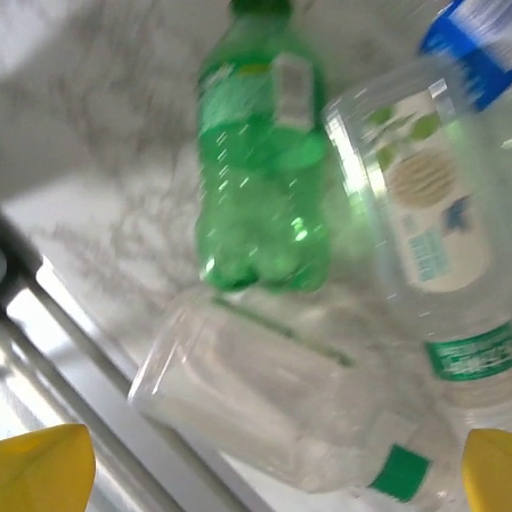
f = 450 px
- Turn this picture upside down. Is the green bottle near (259, 171) then on the right or left of the green-and-white label near (436, 228)?
= right
- Turning the photo upside down by spinning it 180 degrees, on which side would the green-and-white label near (436, 228) appear, left or right?
= left
